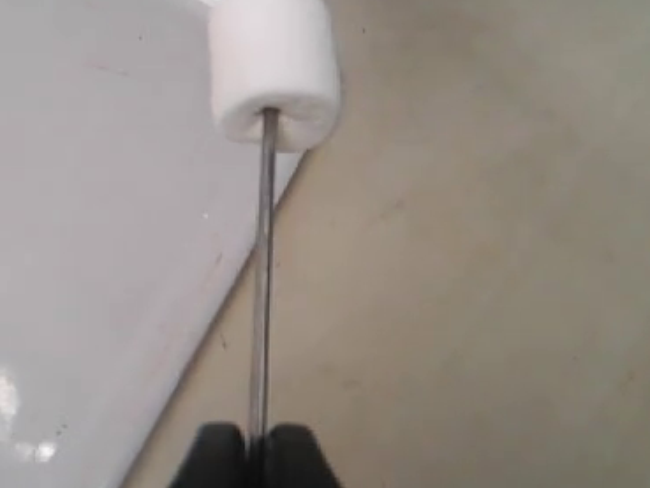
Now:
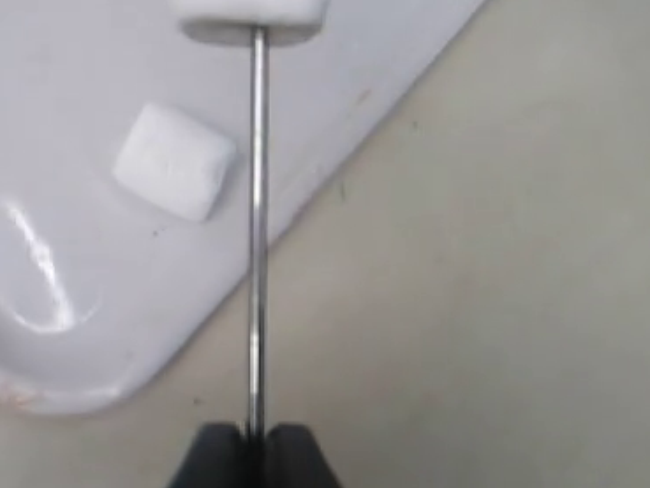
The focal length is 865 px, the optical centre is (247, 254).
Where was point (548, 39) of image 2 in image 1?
[379, 152]
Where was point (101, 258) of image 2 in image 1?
[11, 471]
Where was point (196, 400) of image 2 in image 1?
out of view
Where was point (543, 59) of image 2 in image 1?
[378, 170]
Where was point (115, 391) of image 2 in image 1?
out of view
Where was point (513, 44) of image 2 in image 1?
[347, 167]
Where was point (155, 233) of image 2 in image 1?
[55, 434]
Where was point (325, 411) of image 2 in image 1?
out of view
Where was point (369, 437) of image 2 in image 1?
out of view
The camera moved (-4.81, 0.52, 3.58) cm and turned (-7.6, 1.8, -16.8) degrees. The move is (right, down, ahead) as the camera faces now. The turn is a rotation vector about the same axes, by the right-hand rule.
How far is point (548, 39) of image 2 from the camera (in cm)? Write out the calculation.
Same point in image 1: (379, 152)
Lens distortion: small
Corrected for the turn = (379, 152) rotated by (7.6, -1.8, 16.8) degrees = (395, 75)
Shift in x = 395 - 548 = -153 px
Pixels from centre = 395 - 247 = 148 px
Depth = (focal length × move right - pixels from centre × move ahead) / shift = (865 × (-4.81) - 148 × 3.58) / (-153) = (-4160.65 - 529.84) / (-153) = -4690.49 / (-153) = 30.7 cm
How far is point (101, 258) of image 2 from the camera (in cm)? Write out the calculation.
Same point in image 1: (11, 471)
Lens distortion: small
Corrected for the turn = (11, 471) rotated by (7.6, -1.8, 16.8) degrees = (-49, 275)
Shift in x = -49 - 101 = -150 px
Pixels from centre = -49 - 247 = -296 px
Depth = (focal length × move right - pixels from centre × move ahead) / shift = (865 × (-4.81) - (-296) × 3.58) / (-150) = (-4160.65 - (-1059.68)) / (-150) = -3100.97 / (-150) = 20.7 cm
